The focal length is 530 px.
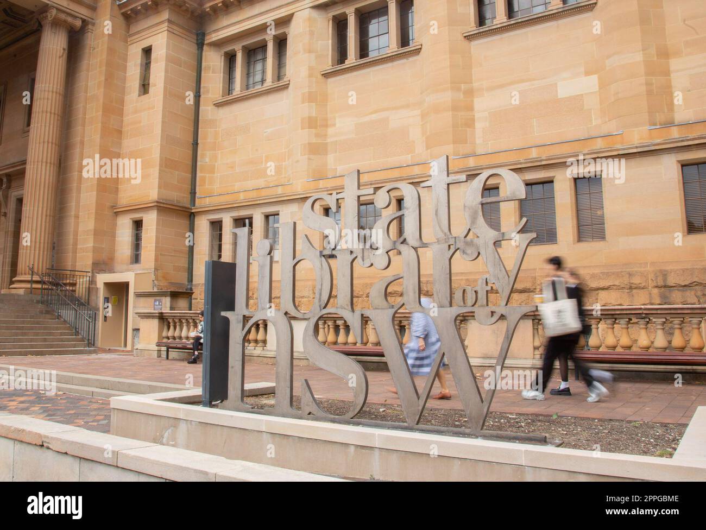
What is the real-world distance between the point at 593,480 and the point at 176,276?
63.3 ft

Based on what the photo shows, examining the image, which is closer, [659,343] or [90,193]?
[659,343]

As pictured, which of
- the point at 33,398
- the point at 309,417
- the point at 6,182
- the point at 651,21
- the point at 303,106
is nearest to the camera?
the point at 309,417

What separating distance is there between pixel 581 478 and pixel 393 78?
1589 cm

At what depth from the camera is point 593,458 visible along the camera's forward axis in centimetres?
348

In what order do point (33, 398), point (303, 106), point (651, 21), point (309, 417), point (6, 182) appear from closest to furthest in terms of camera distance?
point (309, 417) → point (33, 398) → point (651, 21) → point (303, 106) → point (6, 182)

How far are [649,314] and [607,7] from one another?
28.8 ft

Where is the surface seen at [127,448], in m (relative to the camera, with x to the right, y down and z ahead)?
(-1.65, 1.34, 3.89)

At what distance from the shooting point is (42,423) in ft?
15.8

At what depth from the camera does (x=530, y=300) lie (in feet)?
45.6

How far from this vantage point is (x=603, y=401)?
23.6ft

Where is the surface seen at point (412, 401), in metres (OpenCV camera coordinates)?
(0.58, 1.32, 5.15)

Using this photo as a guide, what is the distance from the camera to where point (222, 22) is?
21547 mm

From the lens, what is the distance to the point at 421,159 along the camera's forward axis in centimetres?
1652

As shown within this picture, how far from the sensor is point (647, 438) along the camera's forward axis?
16.0 feet

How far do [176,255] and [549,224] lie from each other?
13.8 metres

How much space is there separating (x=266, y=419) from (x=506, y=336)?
247 cm

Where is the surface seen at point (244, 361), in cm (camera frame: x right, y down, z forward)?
(-132, 117, 642)

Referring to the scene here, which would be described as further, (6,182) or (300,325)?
(6,182)

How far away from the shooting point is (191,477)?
11.0ft

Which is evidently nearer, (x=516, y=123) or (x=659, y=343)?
(x=659, y=343)

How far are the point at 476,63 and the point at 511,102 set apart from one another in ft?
5.78
